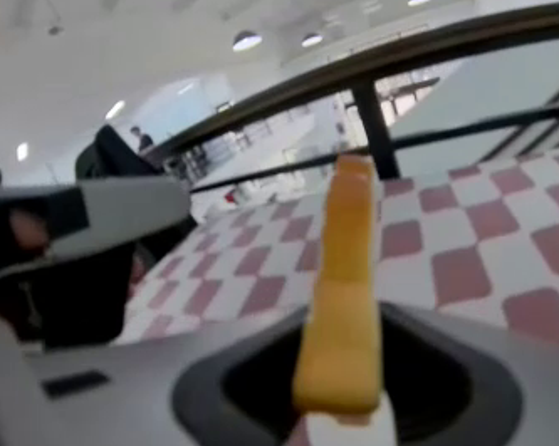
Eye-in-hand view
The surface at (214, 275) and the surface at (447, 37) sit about 64 cm from each other.
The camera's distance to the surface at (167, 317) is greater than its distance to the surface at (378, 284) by 16 cm.
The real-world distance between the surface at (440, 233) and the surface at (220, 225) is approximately 56 cm.
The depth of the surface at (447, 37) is 32 cm.
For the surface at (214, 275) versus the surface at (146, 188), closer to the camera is the surface at (146, 188).
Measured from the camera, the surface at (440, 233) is 30 cm away.
